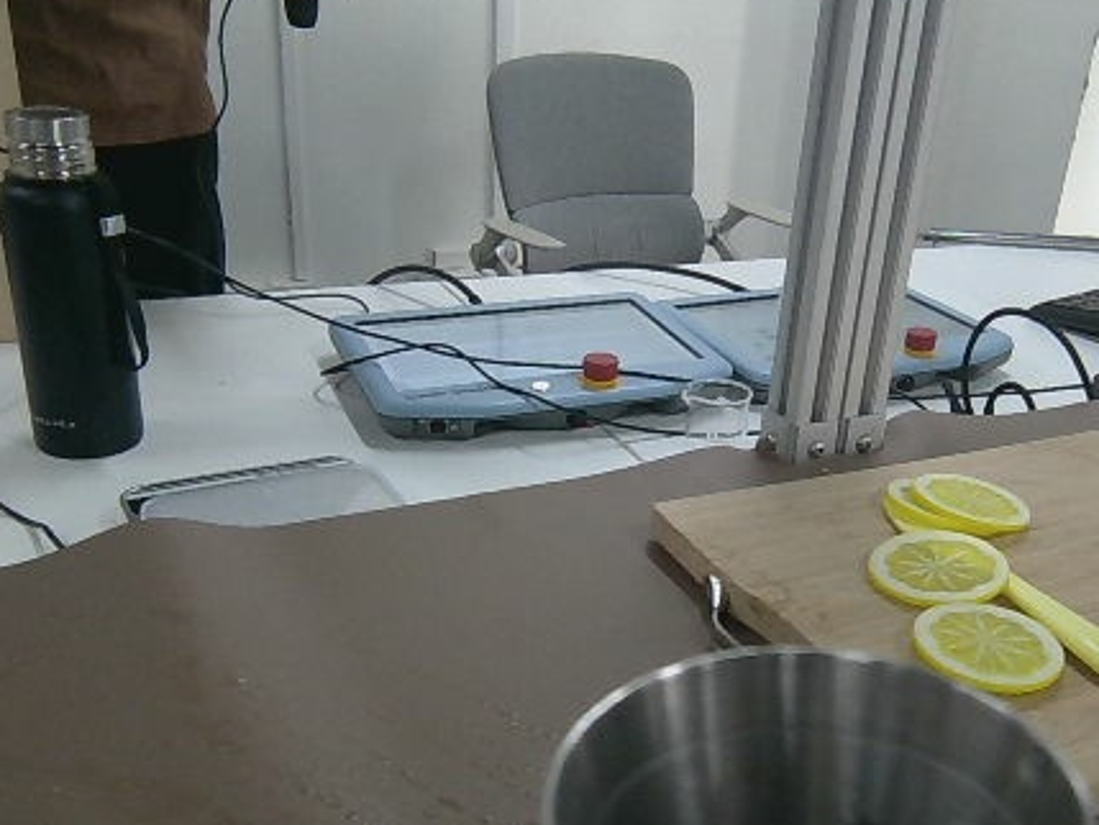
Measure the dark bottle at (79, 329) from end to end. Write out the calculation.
True span ≈ 22.7 cm
Endpoints: (45, 109), (99, 454)
Span in pixels = √((99 - 45)² + (454 - 109)²) = 349 px
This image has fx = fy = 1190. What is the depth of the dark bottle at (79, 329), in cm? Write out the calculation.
Distance = focal length · true span / span in pixels = 1190 · 22.7 / 349 = 77.4 cm
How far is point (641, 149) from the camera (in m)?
2.22
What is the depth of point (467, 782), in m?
0.40
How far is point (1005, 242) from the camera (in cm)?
162.1
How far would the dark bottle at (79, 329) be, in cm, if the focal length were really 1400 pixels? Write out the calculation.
Distance = focal length · true span / span in pixels = 1400 · 22.7 / 349 = 91.1 cm
